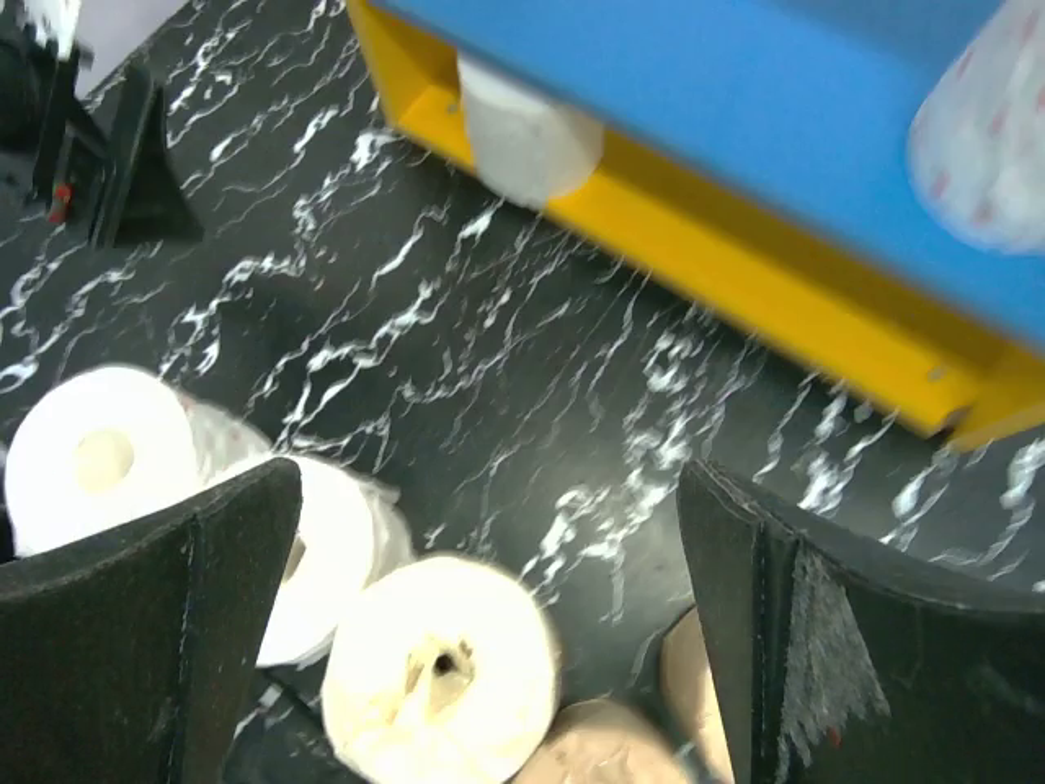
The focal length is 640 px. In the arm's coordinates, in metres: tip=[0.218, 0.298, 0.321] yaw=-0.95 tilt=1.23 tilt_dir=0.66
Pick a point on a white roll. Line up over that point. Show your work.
White roll: at (441, 686)
Spot straight below the gripper: (546, 577)
Gap right in the image ~ -0.048 m
Gap up in the image ~ -0.060 m
Image right, in the arm's axes = (cos(yaw), sin(yaw)) = (cos(-0.95), sin(-0.95)) = (0.582, -0.813)
Image up, in the arm's axes = (-sin(yaw), cos(yaw)) = (0.813, 0.582)
Move = gap right * image right + gap up * image up = -0.048 * (0.582, -0.813) + (-0.060) * (0.813, 0.582) = (-0.077, 0.004) m
Goal = tip + move = (0.218, 0.298) + (-0.077, 0.004) = (0.141, 0.302) m
Length of the move = sqrt((-0.077)**2 + 0.004**2) = 0.077 m
Lined up before moving (within 0.02 m)? 0.077 >= 0.02, so no
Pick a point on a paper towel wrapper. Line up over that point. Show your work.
Paper towel wrapper: at (115, 448)
Spot straight below the gripper: (546, 577)
Gap right in the image ~ -0.239 m
Gap up in the image ~ 0.063 m
Image right, in the arm's axes = (cos(yaw), sin(yaw)) = (cos(-0.95), sin(-0.95)) = (0.582, -0.813)
Image up, in the arm's axes = (-sin(yaw), cos(yaw)) = (0.813, 0.582)
Move = gap right * image right + gap up * image up = -0.239 * (0.582, -0.813) + 0.063 * (0.813, 0.582) = (-0.088, 0.231) m
Goal = tip + move = (0.218, 0.298) + (-0.088, 0.231) = (0.130, 0.529) m
Length of the move = sqrt((-0.088)**2 + 0.231**2) = 0.247 m
Lined up before moving (within 0.02 m)? 0.247 >= 0.02, so no
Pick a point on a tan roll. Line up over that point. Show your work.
Tan roll: at (688, 685)
Spot straight below the gripper: (546, 577)
Gap right in the image ~ 0.073 m
Gap up in the image ~ -0.061 m
Image right, in the arm's axes = (cos(yaw), sin(yaw)) = (cos(-0.95), sin(-0.95)) = (0.582, -0.813)
Image up, in the arm's axes = (-sin(yaw), cos(yaw)) = (0.813, 0.582)
Move = gap right * image right + gap up * image up = 0.073 * (0.582, -0.813) + (-0.061) * (0.813, 0.582) = (-0.007, -0.095) m
Goal = tip + move = (0.218, 0.298) + (-0.007, -0.095) = (0.211, 0.203) m
Length of the move = sqrt((-0.007)**2 + (-0.095)**2) = 0.095 m
Lined up before moving (within 0.02 m)? 0.095 >= 0.02, so no
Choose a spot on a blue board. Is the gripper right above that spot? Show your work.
Blue board: at (789, 98)
Spot straight below the gripper: (546, 577)
Gap right in the image ~ 0.149 m
Gap up in the image ~ 0.248 m
Image right, in the arm's axes = (cos(yaw), sin(yaw)) = (cos(-0.95), sin(-0.95)) = (0.582, -0.813)
Image up, in the arm's axes = (-sin(yaw), cos(yaw)) = (0.813, 0.582)
Move = gap right * image right + gap up * image up = 0.149 * (0.582, -0.813) + 0.248 * (0.813, 0.582) = (0.288, 0.023) m
Goal = tip + move = (0.218, 0.298) + (0.288, 0.023) = (0.506, 0.321) m
Length of the move = sqrt(0.288**2 + 0.023**2) = 0.289 m
Lined up (within 0.02 m)? 0.289 >= 0.02, so no
